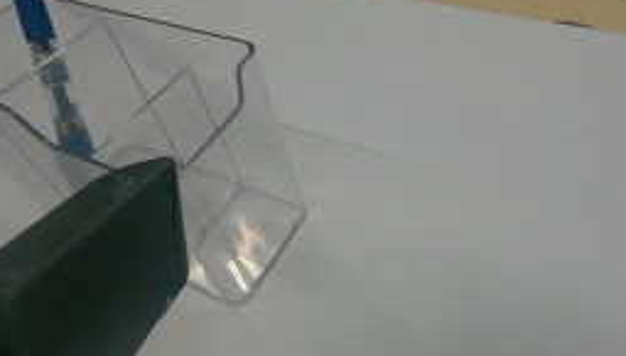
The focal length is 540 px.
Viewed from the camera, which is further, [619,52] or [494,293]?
[619,52]

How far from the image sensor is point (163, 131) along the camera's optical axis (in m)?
0.230

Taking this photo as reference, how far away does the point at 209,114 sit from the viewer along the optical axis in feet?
0.765

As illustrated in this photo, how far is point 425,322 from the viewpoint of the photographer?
22.2cm

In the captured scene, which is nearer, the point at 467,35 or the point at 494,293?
the point at 494,293

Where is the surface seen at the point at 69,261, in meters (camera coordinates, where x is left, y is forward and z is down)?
(0.028, 0.067, 0.010)

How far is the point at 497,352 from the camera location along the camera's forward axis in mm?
208

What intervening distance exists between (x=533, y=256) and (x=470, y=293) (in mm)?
34

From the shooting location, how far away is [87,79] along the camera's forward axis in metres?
0.259

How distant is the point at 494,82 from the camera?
0.996ft

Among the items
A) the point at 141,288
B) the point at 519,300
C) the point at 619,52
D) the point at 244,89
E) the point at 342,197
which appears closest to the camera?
the point at 141,288

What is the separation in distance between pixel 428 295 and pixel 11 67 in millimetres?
209

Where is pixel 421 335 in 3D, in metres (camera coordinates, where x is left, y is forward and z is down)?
(-0.045, 0.220, 0.064)

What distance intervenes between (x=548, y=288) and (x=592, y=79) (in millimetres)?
140

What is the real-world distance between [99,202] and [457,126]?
0.784 feet

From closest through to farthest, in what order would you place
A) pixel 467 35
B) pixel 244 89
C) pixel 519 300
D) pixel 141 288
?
1. pixel 141 288
2. pixel 244 89
3. pixel 519 300
4. pixel 467 35

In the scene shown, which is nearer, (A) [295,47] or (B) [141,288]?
(B) [141,288]

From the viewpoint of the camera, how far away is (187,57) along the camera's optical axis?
221 mm

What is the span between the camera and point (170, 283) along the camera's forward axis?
87mm

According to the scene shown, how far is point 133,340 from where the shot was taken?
0.080 m

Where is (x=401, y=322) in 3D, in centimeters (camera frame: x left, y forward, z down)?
(-3.7, 22.4, 6.0)

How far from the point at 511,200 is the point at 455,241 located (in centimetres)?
3.7
